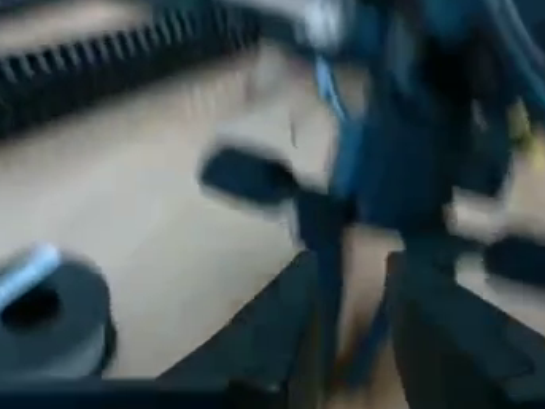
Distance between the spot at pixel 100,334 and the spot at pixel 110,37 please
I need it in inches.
12.2 inches

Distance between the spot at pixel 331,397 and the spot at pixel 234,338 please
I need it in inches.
8.4 inches

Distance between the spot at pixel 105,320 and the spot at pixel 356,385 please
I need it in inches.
5.1 inches

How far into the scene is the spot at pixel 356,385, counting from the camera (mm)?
267 millimetres

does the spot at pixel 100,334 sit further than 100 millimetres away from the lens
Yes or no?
Yes

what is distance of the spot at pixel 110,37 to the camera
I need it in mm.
467 millimetres

